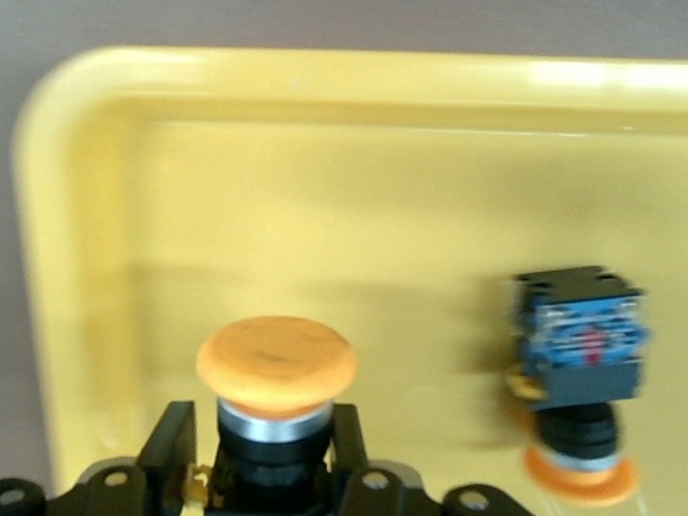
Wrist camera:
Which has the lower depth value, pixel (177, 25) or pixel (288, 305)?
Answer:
pixel (177, 25)
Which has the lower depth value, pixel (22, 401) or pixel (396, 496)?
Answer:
pixel (396, 496)
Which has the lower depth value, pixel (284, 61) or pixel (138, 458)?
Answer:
pixel (138, 458)
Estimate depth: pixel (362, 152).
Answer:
roughly 19.6 centimeters
